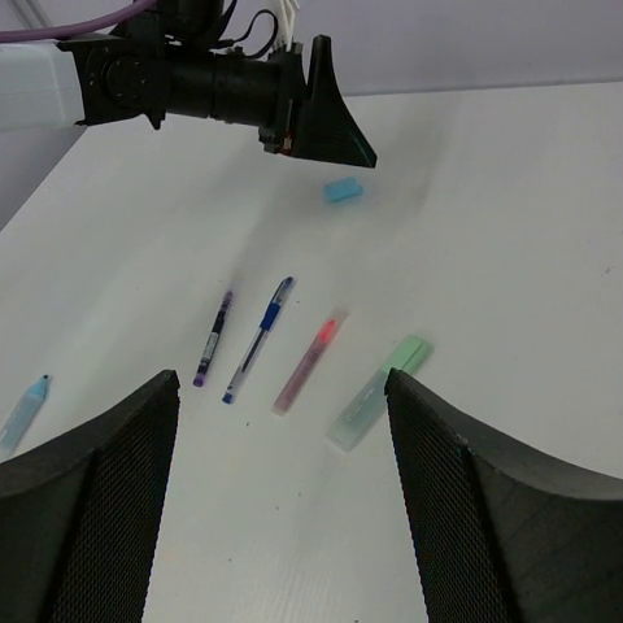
L/R offset from the gripper to the green marker at pixel <369, 405>: Right 7.3 cm
the blue marker at pixel <282, 292> depth: 53.0 cm
end effector approach distance the green marker at pixel <369, 405>: 14.0 cm
